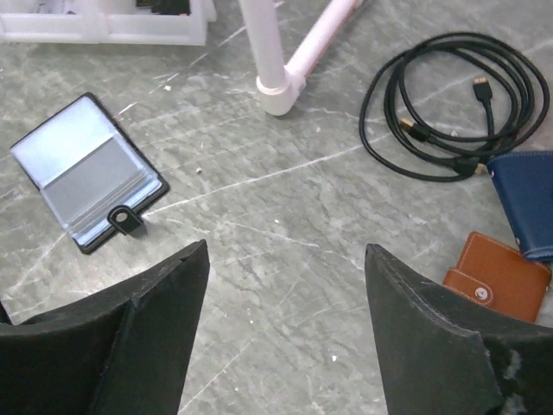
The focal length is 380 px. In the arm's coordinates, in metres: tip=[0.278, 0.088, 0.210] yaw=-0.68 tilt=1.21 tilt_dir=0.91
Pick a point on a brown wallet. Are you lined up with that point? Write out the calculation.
Brown wallet: pixel (494, 277)
Where the gripper would land if it went straight down: (305, 300)
Error right in the image: about 0.163 m
Error up in the image: about 0.018 m
Image right, in the arm's axes = (cos(yaw), sin(yaw)) = (cos(-0.68), sin(-0.68)) = (0.778, -0.629)
Image up, in the arm's axes = (-sin(yaw), cos(yaw)) = (0.629, 0.778)
Move = error right * image right + error up * image up = 0.163 * (0.778, -0.629) + 0.018 * (0.629, 0.778) = (0.138, -0.089) m
Goal = tip + move = (0.278, 0.088) + (0.138, -0.089) = (0.416, -0.001) m
Distance to move = sqrt(0.138^2 + (-0.089)^2) = 0.164 m
Lined up (within 0.02 m)? 0.164 >= 0.02, so no
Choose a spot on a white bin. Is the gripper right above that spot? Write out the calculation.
White bin: pixel (107, 22)
Where the gripper would land if it went straight down: (305, 300)
Error right in the image: about -0.209 m
Error up in the image: about 0.286 m
Image right, in the arm's axes = (cos(yaw), sin(yaw)) = (cos(-0.68), sin(-0.68)) = (0.778, -0.629)
Image up, in the arm's axes = (-sin(yaw), cos(yaw)) = (0.629, 0.778)
Move = error right * image right + error up * image up = -0.209 * (0.778, -0.629) + 0.286 * (0.629, 0.778) = (0.017, 0.354) m
Goal = tip + move = (0.278, 0.088) + (0.017, 0.354) = (0.295, 0.442) m
Distance to move = sqrt(0.017^2 + 0.354^2) = 0.354 m
Lined up (within 0.02 m)? 0.354 >= 0.02, so no
